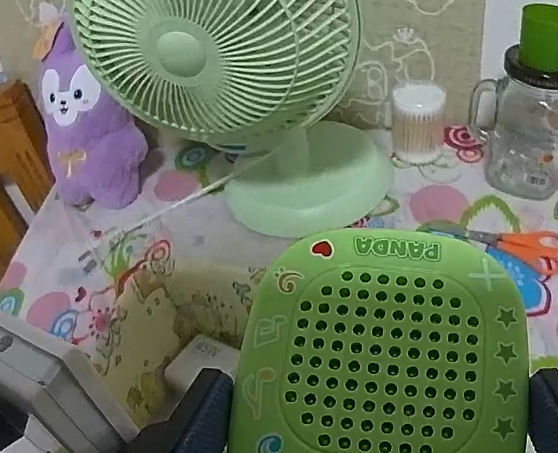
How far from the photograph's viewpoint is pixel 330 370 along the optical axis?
0.372 ft

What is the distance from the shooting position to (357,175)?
1.548ft

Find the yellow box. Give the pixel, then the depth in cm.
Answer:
(149, 319), 32.7 cm

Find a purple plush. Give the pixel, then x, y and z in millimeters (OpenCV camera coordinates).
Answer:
[90, 131], at (-207, -102, 491)

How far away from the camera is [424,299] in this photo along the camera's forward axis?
4.63 inches

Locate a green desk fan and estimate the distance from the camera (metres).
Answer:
[212,52], 0.287 metres

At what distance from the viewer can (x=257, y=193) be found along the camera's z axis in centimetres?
48.1

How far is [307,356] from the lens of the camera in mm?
116

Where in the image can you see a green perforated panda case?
(384, 389)

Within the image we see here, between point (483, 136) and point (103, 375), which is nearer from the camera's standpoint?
point (103, 375)

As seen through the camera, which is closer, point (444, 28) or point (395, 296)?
point (395, 296)

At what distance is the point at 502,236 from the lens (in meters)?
0.40

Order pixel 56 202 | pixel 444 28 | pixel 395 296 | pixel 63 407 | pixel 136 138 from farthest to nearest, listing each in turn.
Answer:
pixel 56 202 → pixel 136 138 → pixel 444 28 → pixel 395 296 → pixel 63 407

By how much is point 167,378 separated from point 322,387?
0.25 meters

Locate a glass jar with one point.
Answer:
(530, 139)

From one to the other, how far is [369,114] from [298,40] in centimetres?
30.1

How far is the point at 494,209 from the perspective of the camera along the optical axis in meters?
0.43

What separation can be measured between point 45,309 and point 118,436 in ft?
1.29

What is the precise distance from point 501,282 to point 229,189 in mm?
412

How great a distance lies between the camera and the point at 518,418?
0.319 ft

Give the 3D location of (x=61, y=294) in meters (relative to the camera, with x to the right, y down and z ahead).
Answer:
(-0.230, 0.066, 0.466)

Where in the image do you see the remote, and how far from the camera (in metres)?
(31, 366), 0.098 metres

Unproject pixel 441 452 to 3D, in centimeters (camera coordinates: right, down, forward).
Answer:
(3.6, 5.2, 9.8)
